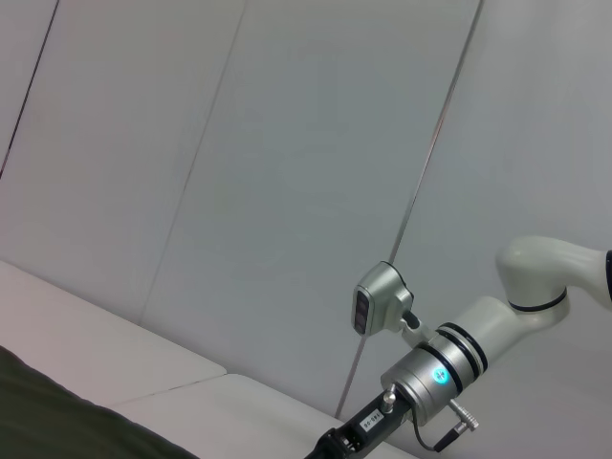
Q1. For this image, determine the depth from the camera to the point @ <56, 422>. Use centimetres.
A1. 54.4 centimeters

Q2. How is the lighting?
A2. Fairly even and slightly dim

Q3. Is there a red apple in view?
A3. No, there is no red apple in view.

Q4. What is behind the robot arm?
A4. A pale wall made of large panels with thin seams is behind it.

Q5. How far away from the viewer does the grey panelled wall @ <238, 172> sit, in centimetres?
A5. 92.0 centimeters

